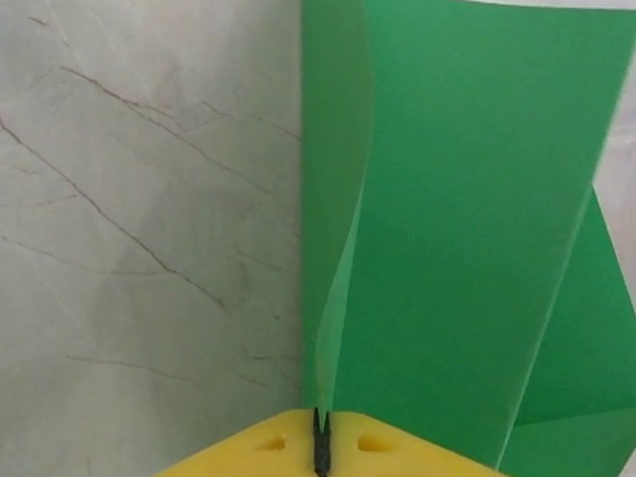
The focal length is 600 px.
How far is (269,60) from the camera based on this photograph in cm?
13.6

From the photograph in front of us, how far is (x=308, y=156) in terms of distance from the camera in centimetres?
13.7

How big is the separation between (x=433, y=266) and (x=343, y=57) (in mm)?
49

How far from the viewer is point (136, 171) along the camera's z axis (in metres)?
0.12

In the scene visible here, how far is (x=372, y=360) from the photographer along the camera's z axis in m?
0.13

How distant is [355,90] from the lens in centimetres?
12.5

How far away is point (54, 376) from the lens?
10.5 cm

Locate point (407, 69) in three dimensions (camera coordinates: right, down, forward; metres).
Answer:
(0.021, -0.039, 0.138)

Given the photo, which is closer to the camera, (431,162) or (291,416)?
(291,416)

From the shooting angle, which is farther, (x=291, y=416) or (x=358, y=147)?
(x=358, y=147)

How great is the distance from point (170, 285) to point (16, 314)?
28mm

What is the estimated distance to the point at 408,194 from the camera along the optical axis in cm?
13.0

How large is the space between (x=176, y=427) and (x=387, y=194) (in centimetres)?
6.4

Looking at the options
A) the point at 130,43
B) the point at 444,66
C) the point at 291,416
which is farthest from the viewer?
the point at 444,66

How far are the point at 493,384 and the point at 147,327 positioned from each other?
0.231 ft

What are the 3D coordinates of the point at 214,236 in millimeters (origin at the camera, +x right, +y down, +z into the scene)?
(-21, -1, 125)

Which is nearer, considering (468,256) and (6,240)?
(6,240)

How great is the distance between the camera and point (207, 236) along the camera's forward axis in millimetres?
124

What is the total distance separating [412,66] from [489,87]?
1.8 cm

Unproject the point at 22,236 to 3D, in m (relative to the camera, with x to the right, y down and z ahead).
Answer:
(-0.051, 0.000, 0.103)

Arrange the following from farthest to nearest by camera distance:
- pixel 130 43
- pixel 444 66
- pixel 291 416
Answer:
pixel 444 66
pixel 130 43
pixel 291 416

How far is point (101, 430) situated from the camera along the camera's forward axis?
0.11 m

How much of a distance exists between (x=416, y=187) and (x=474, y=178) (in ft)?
0.04
